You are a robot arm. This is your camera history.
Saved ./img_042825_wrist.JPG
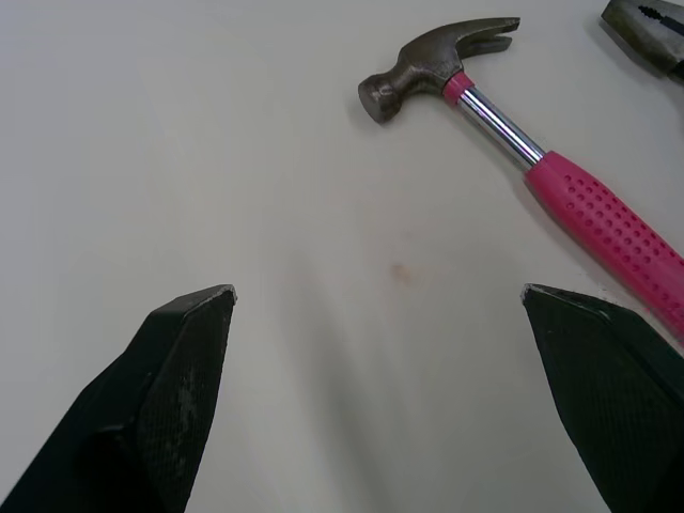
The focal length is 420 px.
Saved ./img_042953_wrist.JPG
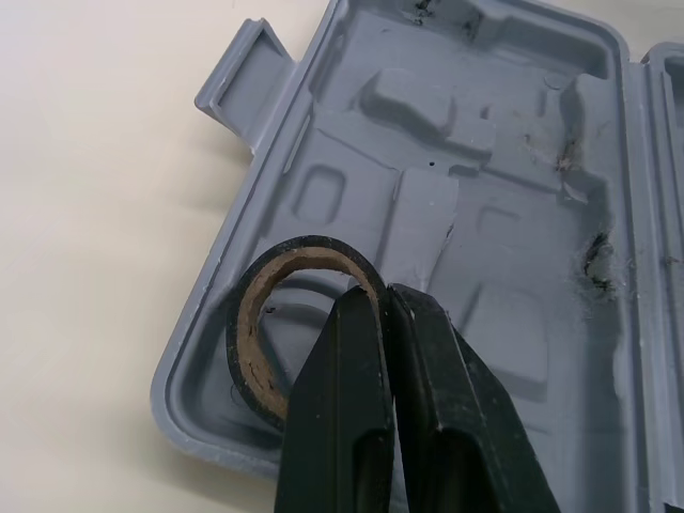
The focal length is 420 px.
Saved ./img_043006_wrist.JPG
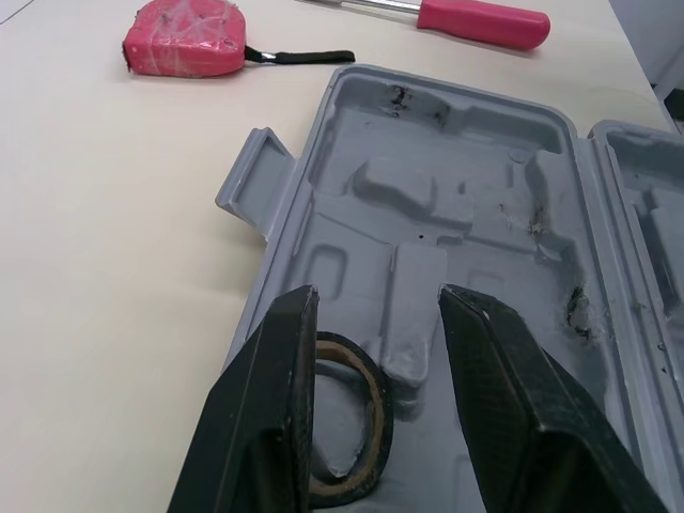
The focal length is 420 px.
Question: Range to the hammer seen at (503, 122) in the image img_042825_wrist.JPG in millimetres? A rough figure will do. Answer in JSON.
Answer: {"value_mm": 178}

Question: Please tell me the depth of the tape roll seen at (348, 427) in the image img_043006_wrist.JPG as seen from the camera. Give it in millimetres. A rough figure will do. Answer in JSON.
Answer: {"value_mm": 117}

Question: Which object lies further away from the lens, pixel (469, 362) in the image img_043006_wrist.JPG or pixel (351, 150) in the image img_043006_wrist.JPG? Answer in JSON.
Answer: {"value": "pixel (351, 150) in the image img_043006_wrist.JPG"}

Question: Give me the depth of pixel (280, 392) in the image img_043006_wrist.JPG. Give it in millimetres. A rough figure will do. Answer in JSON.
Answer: {"value_mm": 61}

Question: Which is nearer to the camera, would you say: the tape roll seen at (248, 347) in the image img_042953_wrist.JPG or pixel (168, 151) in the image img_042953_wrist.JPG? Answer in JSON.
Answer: {"value": "tape roll seen at (248, 347) in the image img_042953_wrist.JPG"}

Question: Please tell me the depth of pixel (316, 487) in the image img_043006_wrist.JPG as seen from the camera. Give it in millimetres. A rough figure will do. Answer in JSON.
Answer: {"value_mm": 104}

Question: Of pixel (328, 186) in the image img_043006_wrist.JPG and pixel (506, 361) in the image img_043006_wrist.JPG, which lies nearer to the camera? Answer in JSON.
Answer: {"value": "pixel (506, 361) in the image img_043006_wrist.JPG"}

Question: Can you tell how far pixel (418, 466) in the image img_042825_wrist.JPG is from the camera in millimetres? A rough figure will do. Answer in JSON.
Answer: {"value_mm": 160}

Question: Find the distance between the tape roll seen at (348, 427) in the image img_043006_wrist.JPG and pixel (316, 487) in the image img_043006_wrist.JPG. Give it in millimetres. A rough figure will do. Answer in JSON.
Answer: {"value_mm": 18}

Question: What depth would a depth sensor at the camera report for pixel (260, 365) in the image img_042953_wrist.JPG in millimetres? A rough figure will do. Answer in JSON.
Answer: {"value_mm": 94}

